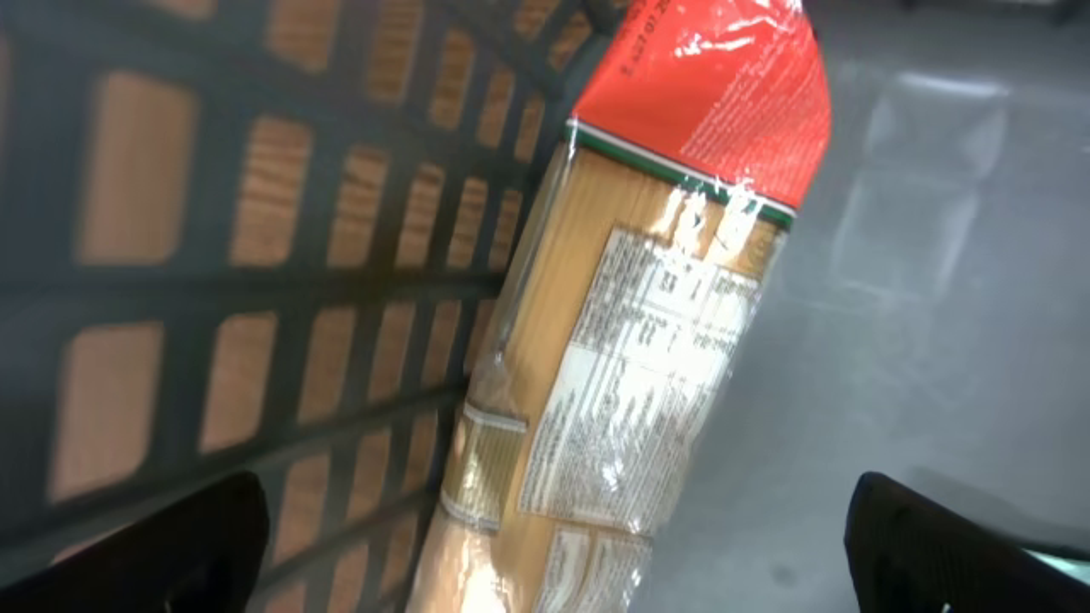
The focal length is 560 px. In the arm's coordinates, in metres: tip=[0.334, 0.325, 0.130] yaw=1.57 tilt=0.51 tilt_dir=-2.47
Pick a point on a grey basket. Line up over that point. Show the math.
Grey basket: pixel (142, 298)
Going straight down, the gripper lands at: (616, 418)
Offset right in the picture ≈ -0.054 m
Offset up in the picture ≈ 0.035 m
Picture right, in the arm's axes = (cos(yaw), sin(yaw)) = (cos(1.57), sin(1.57)) = (0.001, 1.000)
Picture up, in the arm's axes = (-sin(yaw), cos(yaw)) = (-1.000, 0.001)
Move = offset right * picture right + offset up * picture up = -0.054 * (0.001, 1.000) + 0.035 * (-1.000, 0.001) = (-0.035, -0.054) m
Target = tip + move = (0.334, 0.325) + (-0.035, -0.054) = (0.299, 0.271) m
Distance to move = sqrt((-0.035)^2 + (-0.054)^2) = 0.064 m
Lined up before moving (within 0.02 m)? 0.064 >= 0.02, so no
